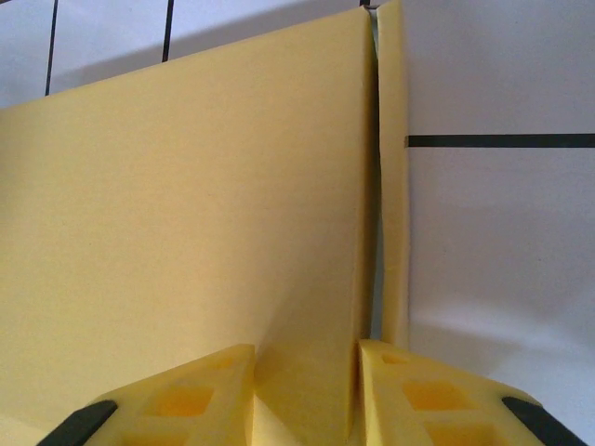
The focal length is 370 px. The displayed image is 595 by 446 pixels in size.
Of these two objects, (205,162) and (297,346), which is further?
(205,162)

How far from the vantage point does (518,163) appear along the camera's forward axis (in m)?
0.108

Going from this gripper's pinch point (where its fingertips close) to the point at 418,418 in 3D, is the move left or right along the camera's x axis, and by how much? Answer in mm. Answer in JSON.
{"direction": "right", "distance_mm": 17}

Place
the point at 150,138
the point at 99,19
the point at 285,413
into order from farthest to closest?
the point at 99,19
the point at 150,138
the point at 285,413

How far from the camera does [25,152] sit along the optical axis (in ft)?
0.557

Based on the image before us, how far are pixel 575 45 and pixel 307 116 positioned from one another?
7.9cm

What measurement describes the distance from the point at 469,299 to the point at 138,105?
133 mm

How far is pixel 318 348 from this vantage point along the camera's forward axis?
3.51 inches

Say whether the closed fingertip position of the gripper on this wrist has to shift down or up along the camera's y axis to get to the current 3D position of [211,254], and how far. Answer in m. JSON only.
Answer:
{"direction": "up", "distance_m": 0.026}

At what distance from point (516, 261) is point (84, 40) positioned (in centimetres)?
24.3

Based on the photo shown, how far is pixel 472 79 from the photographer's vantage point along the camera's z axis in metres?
0.115

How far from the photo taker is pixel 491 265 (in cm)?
11.0

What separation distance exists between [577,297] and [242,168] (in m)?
0.101

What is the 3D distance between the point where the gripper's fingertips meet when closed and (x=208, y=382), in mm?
30

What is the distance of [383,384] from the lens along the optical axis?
6.8 cm

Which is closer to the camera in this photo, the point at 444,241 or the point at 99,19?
the point at 444,241

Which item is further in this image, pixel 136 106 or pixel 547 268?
pixel 136 106

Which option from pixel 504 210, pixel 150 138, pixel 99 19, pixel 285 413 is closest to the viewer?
pixel 285 413

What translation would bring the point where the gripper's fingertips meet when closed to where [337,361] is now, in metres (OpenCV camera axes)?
(0.008, -0.002, -0.006)

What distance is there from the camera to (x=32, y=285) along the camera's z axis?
0.152 meters

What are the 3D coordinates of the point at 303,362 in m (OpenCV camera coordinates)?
(0.002, 0.033, 0.090)

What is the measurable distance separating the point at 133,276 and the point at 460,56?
13.0 cm

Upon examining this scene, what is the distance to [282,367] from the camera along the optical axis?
0.301 ft

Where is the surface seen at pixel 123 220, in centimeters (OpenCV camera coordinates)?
(-6.2, -0.2, 13.1)

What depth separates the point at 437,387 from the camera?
0.230 feet

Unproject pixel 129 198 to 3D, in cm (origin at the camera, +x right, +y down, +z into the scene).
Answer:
(-6.0, -1.0, 13.1)

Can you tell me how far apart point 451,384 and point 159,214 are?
0.324 ft
